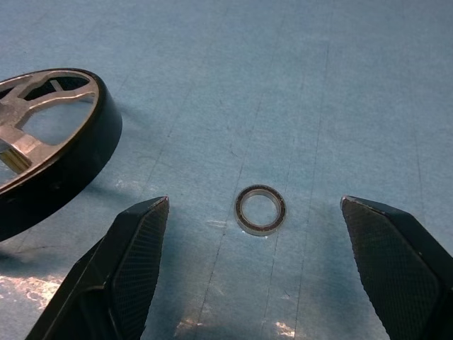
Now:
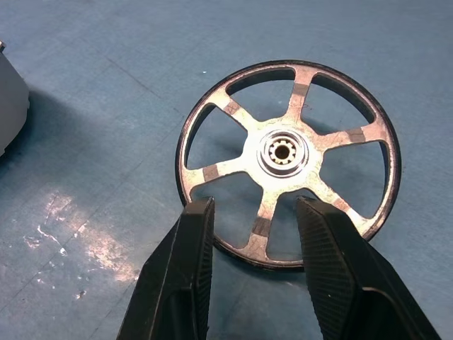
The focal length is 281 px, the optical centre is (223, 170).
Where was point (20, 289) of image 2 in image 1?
out of view
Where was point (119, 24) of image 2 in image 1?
out of view
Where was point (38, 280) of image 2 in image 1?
out of view
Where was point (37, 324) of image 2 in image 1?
out of view
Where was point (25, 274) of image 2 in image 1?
out of view
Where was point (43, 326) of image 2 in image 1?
out of view
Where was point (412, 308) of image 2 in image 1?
on the gripper
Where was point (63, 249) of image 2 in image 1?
out of view
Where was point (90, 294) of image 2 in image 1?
out of view
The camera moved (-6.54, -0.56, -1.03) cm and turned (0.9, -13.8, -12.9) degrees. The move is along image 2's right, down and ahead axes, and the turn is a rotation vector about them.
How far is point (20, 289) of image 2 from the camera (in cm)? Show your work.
In image 1: out of view, so can't triangulate
Estimated depth ≈ 12.6 cm
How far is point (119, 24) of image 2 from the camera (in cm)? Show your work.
In image 1: out of view, so can't triangulate
Estimated depth ≈ 23.1 cm
